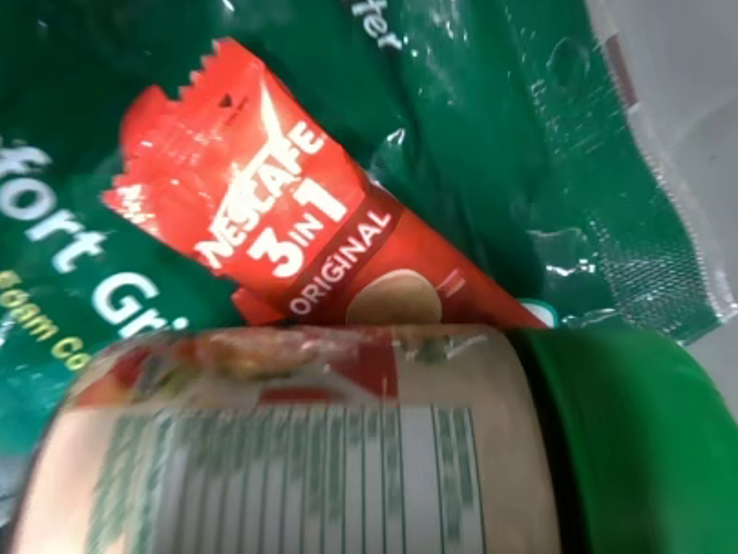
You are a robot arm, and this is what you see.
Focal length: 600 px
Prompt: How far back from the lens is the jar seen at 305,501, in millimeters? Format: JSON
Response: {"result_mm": 60}

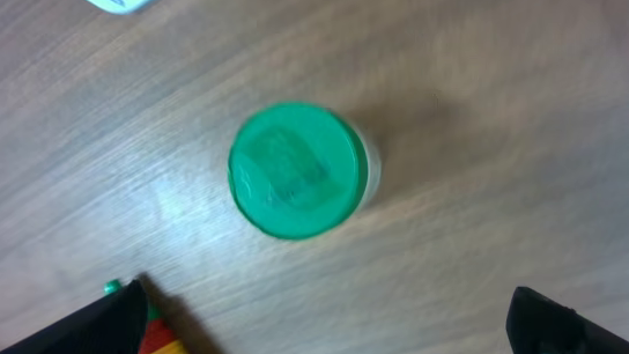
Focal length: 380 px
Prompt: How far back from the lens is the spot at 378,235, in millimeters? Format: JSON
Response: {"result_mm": 249}

